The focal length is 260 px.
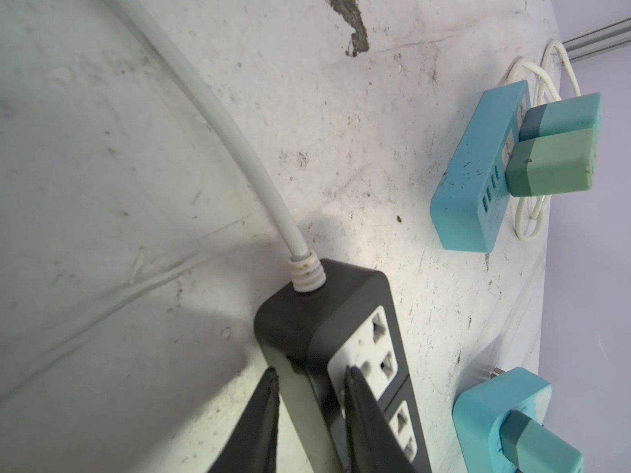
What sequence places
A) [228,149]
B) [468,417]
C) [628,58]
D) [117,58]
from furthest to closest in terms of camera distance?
[628,58]
[468,417]
[228,149]
[117,58]

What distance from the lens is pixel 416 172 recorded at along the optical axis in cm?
18.0

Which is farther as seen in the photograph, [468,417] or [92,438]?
[468,417]

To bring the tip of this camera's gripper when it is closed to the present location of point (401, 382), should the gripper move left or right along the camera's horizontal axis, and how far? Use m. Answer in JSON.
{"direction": "right", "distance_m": 0.040}

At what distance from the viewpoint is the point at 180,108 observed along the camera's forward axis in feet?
0.27

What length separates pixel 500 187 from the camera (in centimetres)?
20.3

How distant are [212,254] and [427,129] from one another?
0.545 ft

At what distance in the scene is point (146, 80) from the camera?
77mm

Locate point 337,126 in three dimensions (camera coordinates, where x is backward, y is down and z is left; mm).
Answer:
(-128, -50, -10)

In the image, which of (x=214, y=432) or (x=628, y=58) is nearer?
(x=214, y=432)

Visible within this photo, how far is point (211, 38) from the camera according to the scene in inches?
3.46

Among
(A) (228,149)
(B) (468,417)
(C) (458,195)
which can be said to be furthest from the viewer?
(B) (468,417)

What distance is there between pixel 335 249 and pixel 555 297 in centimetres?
65.4

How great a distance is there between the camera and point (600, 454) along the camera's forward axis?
1.684ft

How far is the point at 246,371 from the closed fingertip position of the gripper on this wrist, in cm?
2.7

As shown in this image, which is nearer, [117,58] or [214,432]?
[117,58]

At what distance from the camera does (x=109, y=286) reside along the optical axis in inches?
2.94

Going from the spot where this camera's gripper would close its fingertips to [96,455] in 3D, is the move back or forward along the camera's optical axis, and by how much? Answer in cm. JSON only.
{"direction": "back", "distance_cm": 2.0}

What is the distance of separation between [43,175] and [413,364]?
0.693ft

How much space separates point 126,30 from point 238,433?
0.10 m

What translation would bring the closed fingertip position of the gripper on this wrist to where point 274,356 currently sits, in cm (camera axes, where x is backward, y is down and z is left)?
(-0.2, -0.9, 1.3)

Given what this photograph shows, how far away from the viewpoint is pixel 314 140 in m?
0.12

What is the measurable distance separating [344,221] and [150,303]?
8.9 centimetres

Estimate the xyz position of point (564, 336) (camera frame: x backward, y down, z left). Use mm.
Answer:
(-546, 190, -505)

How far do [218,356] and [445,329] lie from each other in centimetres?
19.4

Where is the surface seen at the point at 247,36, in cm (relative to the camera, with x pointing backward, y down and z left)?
(-9.6, -6.8, 2.5)

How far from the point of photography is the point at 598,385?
51.4cm
